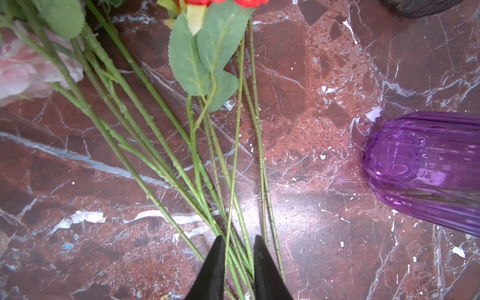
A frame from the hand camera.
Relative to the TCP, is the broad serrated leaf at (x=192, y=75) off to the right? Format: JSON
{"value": false}
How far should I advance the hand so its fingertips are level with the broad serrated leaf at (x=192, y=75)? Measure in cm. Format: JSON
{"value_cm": 8.0}
